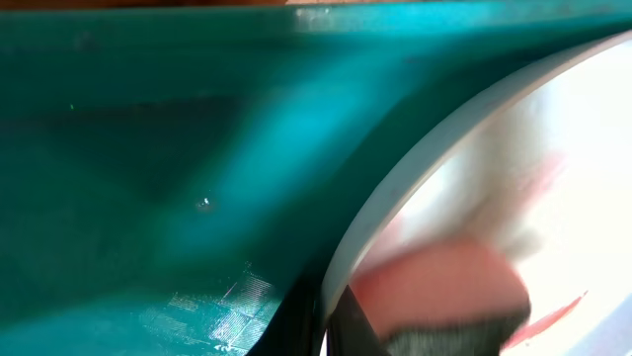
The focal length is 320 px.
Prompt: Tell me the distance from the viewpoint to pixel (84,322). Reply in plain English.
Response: It's roughly 7.7 centimeters from the lens.

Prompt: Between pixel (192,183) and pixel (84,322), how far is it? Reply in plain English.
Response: About 4.5 centimeters, straight-line.

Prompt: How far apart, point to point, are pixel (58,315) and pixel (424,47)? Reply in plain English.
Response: My estimate is 10.5 centimeters.

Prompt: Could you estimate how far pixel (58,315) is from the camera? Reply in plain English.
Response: Somewhere near 7.4 centimeters.

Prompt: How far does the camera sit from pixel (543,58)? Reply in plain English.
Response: 9.2 centimeters or so.

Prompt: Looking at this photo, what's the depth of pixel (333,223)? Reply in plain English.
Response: 9.0 centimeters.

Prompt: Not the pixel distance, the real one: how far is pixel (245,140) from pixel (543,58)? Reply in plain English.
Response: ~8.8 centimeters

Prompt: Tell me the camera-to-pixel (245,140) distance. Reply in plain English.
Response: About 7.1 centimeters.

